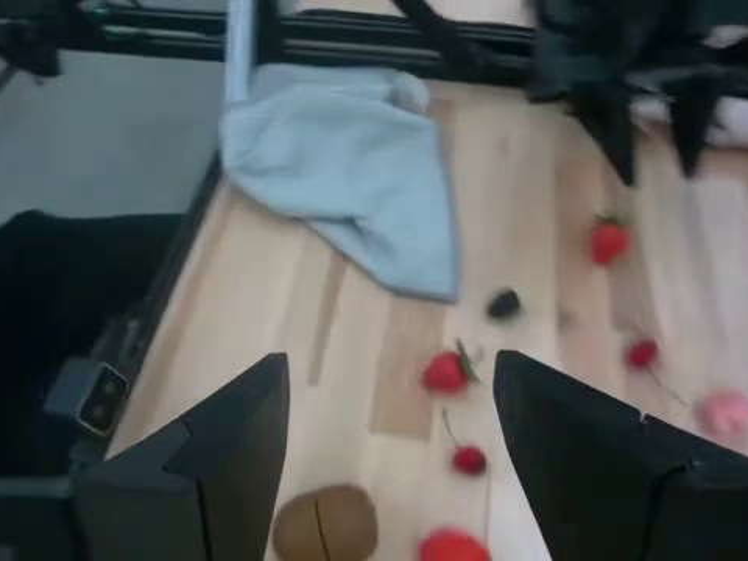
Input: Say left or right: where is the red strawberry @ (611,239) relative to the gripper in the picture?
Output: right
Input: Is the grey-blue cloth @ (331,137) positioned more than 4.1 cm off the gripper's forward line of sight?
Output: no
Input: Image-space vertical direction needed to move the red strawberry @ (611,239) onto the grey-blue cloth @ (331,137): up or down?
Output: up
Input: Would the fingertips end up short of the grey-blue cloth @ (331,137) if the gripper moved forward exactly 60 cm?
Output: no
